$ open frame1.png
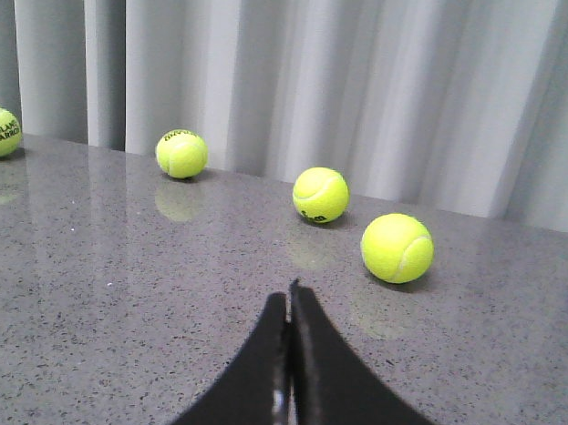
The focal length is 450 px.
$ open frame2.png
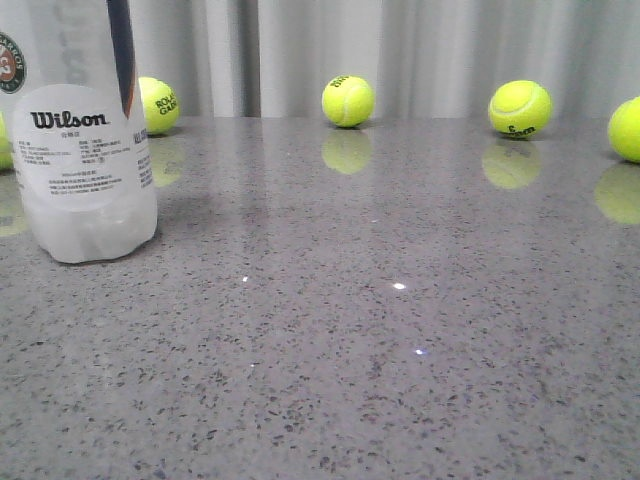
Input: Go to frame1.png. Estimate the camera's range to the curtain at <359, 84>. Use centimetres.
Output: Close to 64.0 cm.
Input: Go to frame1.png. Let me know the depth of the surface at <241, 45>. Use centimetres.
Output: Close to 61.2 cm.
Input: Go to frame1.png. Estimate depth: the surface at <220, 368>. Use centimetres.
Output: 30.4 cm or so.
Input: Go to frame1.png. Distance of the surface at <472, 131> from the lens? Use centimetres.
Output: Estimated at 63.4 cm.
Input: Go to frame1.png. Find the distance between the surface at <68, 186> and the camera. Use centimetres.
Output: Maybe 54.9 cm.
